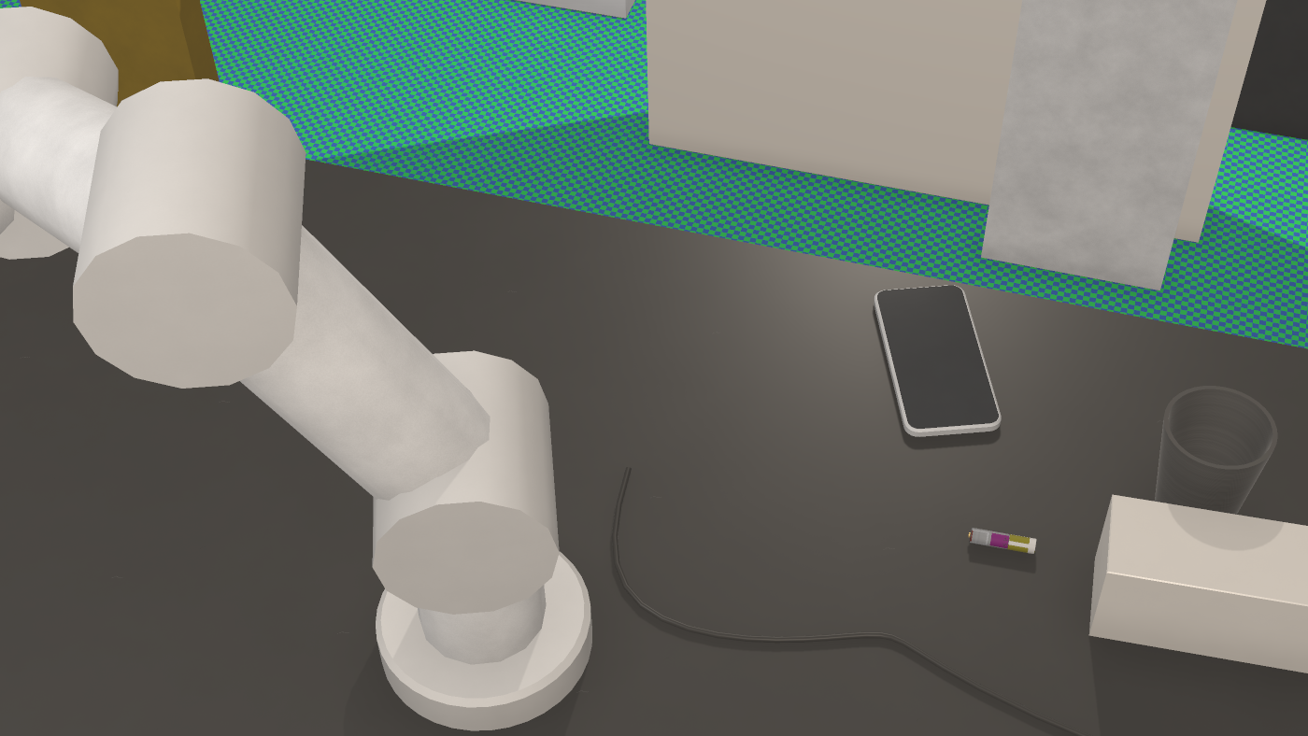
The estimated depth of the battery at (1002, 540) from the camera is 122 cm.
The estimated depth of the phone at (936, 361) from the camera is 134 cm.
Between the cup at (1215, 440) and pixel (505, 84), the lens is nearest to the cup at (1215, 440).
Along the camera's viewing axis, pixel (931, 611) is 119 cm out.
